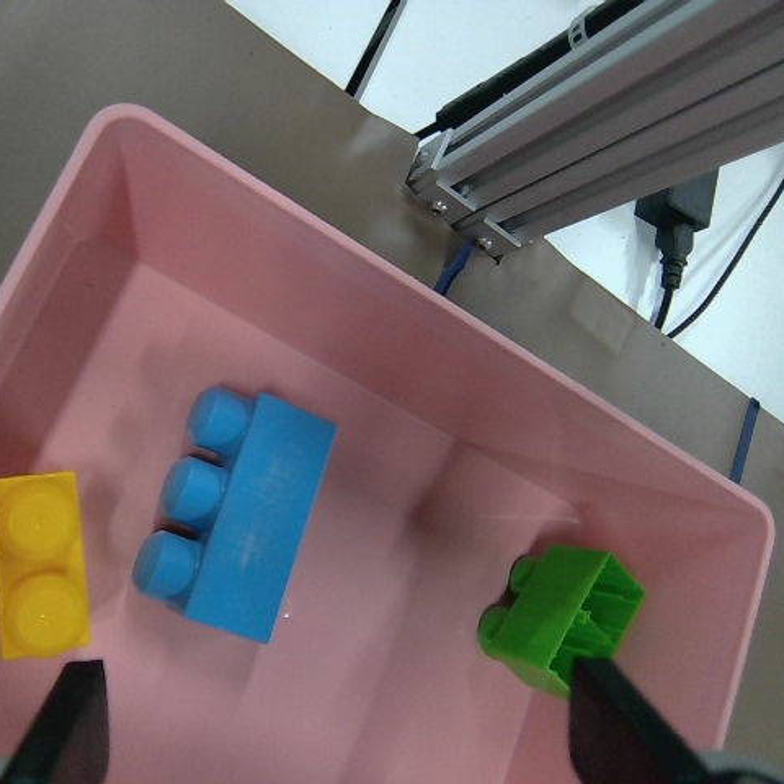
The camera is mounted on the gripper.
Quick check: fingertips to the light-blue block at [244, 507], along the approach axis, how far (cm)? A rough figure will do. 15
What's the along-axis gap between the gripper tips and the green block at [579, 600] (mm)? 177
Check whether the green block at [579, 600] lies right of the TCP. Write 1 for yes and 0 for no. 1
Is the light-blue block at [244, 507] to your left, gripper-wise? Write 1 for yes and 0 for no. 1
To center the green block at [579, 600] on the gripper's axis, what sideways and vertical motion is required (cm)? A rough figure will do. 12 to the right and 6 down
